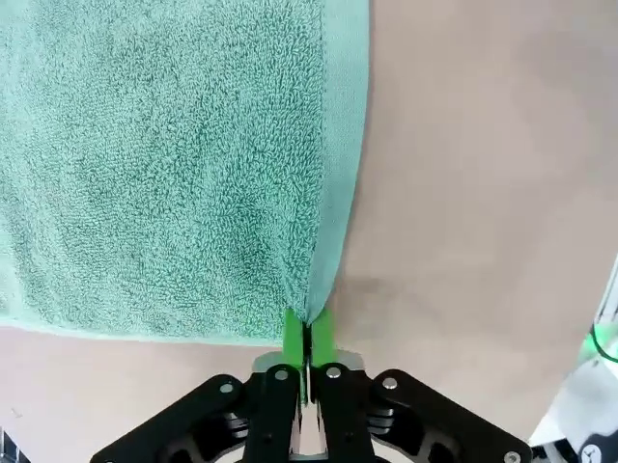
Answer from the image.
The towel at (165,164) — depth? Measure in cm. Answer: That's 13.4 centimeters.
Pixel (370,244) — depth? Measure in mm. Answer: It's roughly 143 millimeters from the lens.
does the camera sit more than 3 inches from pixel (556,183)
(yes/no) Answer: Yes.
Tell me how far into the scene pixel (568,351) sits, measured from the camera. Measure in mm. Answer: Roughly 160 millimeters.
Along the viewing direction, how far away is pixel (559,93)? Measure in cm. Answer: The depth is 10.9 centimeters.
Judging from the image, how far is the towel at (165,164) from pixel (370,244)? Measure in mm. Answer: My estimate is 91 millimeters.
